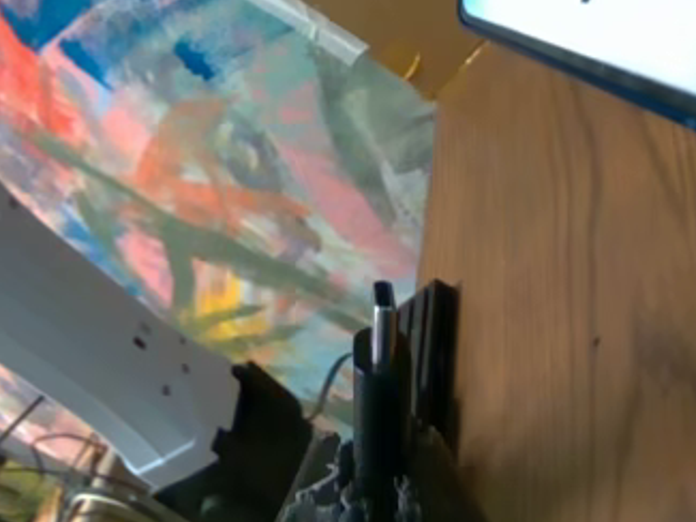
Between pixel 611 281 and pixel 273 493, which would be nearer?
pixel 273 493

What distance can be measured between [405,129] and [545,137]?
0.37m

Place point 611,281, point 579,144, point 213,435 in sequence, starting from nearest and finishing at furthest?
point 213,435, point 611,281, point 579,144

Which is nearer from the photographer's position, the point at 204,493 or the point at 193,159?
the point at 204,493

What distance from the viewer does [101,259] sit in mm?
1207

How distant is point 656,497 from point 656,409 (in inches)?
1.67

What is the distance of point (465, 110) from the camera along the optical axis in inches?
29.05

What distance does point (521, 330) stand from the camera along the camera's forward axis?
0.46m

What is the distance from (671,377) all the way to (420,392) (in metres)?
0.20

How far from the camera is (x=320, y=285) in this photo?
3.836ft

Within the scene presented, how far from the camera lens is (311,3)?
0.79m

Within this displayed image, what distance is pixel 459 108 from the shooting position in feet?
2.50

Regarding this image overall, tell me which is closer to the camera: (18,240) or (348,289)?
(18,240)

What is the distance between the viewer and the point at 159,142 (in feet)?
3.26

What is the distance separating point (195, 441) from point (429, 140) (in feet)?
2.13

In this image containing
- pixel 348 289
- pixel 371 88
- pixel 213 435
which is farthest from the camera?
pixel 348 289

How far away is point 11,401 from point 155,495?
1394mm

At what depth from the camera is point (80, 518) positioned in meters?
1.39

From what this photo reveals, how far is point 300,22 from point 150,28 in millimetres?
197

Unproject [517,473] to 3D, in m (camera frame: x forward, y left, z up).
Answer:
(0.401, -0.097, -0.122)

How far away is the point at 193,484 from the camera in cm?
35.9

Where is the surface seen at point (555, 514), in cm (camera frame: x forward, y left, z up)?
(36.0, -10.7, -13.0)

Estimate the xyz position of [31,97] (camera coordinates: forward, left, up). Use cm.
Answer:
(96.9, 44.4, 23.0)
